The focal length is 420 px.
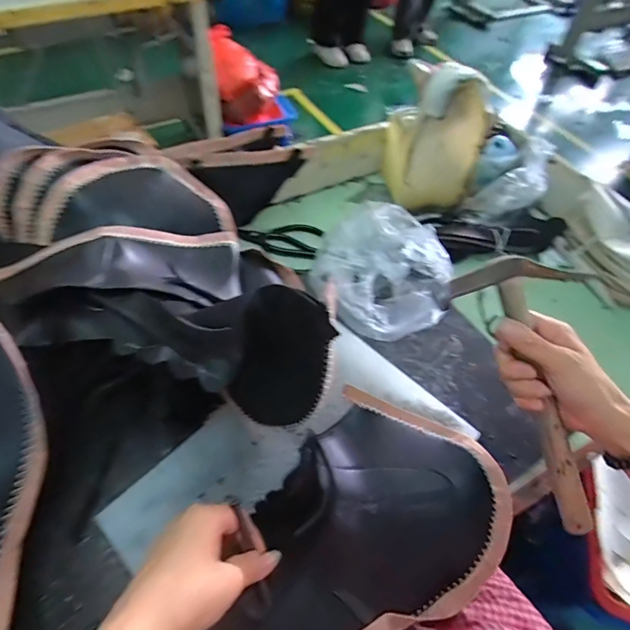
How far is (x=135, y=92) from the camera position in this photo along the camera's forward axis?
143.1 cm

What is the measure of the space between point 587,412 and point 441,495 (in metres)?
0.138

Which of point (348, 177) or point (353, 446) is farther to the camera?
point (348, 177)

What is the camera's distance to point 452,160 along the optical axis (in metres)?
0.610

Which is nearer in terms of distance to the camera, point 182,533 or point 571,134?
point 182,533

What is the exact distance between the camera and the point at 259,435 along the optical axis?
0.399 metres

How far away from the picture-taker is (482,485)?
36.4 cm

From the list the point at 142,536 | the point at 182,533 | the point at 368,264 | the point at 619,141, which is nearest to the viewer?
the point at 182,533

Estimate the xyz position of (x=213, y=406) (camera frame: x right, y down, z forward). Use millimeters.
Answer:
(-100, 91, 414)

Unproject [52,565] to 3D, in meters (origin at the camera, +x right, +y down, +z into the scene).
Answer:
(-0.223, 0.214, 0.355)

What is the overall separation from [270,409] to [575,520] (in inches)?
11.22

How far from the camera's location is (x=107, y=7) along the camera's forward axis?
126.6 cm

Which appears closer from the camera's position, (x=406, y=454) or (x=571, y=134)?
(x=406, y=454)

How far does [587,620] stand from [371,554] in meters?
0.517

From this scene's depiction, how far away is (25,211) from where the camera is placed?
0.433 meters

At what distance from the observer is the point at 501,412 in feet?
1.493

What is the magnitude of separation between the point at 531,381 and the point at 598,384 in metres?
0.048

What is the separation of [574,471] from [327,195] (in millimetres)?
513

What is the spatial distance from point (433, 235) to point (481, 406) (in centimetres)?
19.7

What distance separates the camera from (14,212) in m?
0.436

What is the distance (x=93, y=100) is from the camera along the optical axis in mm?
1642

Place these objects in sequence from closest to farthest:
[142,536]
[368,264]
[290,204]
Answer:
[142,536] → [368,264] → [290,204]

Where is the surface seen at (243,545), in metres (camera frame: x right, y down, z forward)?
(-0.055, 0.175, 0.317)
